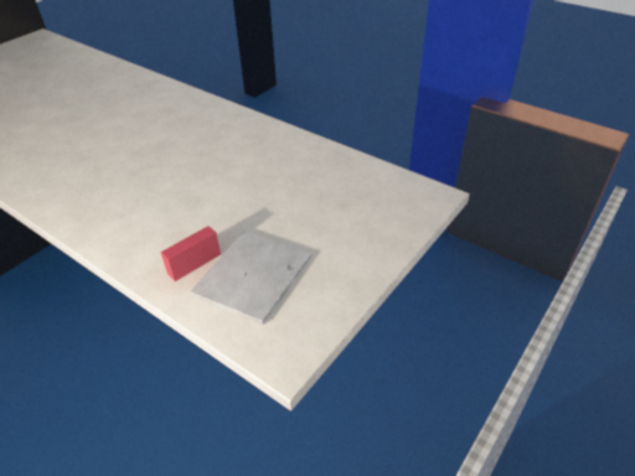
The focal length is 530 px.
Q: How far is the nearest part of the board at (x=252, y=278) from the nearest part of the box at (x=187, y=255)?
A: 1 cm
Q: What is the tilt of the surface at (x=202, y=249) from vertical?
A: 0°
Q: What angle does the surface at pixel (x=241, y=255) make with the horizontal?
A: 0°
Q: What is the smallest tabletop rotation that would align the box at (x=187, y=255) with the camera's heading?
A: 49°
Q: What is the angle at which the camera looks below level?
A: 43°
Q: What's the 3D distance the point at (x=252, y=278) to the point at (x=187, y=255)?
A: 13 cm
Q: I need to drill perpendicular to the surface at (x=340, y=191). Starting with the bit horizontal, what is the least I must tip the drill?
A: 90°
